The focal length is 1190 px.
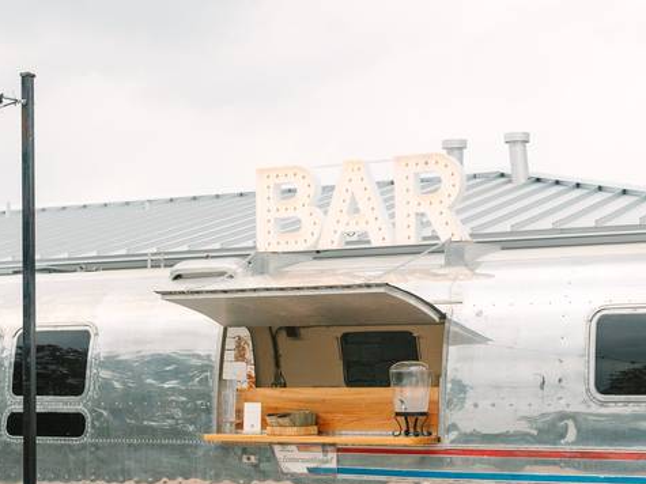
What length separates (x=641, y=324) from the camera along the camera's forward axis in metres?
7.65

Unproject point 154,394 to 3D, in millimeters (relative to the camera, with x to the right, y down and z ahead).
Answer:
(-1312, 1196, 9381)

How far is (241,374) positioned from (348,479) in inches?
51.2

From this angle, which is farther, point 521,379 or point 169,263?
point 169,263

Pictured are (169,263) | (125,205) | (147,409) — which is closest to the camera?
(147,409)

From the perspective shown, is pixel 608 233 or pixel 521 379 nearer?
pixel 521 379

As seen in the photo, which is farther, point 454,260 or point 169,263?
point 169,263

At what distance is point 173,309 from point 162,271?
60 cm

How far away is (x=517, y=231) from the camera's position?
36.1 ft

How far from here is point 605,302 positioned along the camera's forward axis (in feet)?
25.7

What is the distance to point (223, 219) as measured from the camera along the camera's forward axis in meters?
15.8

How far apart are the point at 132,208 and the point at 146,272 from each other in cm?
886

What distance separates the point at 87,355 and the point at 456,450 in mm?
3328

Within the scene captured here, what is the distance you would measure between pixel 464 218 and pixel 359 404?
376cm

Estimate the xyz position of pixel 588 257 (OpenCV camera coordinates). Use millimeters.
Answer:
(1853, 109, 8200)

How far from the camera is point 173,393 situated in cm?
931

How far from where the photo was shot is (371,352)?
9.44 m

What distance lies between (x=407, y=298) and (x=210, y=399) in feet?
6.37

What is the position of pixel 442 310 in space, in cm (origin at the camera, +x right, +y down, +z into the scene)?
(86, 49, 845)

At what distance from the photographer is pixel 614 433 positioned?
24.8 ft

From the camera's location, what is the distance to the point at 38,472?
9833 millimetres

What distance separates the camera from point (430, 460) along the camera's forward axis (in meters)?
8.19

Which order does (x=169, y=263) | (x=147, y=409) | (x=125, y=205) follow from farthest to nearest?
(x=125, y=205) > (x=169, y=263) > (x=147, y=409)
